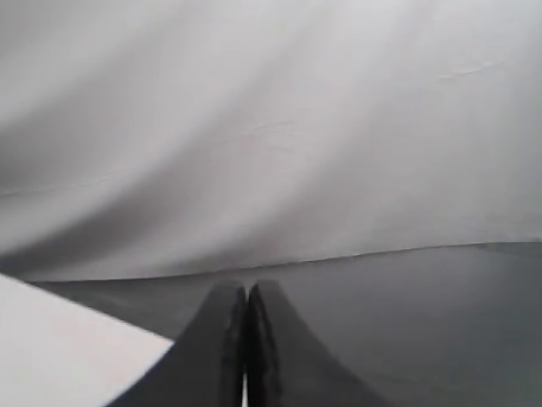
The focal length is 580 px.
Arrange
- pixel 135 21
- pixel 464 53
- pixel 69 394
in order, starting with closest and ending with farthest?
pixel 69 394 < pixel 464 53 < pixel 135 21

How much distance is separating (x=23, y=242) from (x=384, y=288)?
700 millimetres

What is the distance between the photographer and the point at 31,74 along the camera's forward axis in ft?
3.306

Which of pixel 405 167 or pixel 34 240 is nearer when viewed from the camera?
pixel 405 167

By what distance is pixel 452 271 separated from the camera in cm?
90.6

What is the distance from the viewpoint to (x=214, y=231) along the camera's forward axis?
100.1 cm

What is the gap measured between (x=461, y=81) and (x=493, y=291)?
31.6 cm

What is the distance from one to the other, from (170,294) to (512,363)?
1.898ft

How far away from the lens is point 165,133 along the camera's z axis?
3.168 feet

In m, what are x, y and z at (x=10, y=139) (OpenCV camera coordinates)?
(-0.486, -0.119, 1.066)

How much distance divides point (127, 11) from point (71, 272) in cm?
51.4

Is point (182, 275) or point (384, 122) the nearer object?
point (384, 122)

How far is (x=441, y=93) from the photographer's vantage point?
827mm

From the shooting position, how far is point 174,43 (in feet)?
2.997

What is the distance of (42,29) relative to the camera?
3.193 ft

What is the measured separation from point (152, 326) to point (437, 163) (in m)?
0.606

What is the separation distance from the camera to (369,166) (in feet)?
2.919

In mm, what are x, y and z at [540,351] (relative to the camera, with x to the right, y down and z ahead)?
(399, 220, 907)

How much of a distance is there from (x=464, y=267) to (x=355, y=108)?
28.9cm

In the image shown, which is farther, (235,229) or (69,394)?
(235,229)

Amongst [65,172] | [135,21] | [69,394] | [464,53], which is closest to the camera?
[69,394]

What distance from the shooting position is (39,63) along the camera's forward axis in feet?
3.265

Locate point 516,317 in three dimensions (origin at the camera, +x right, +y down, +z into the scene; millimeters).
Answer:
(363, 168, 901)
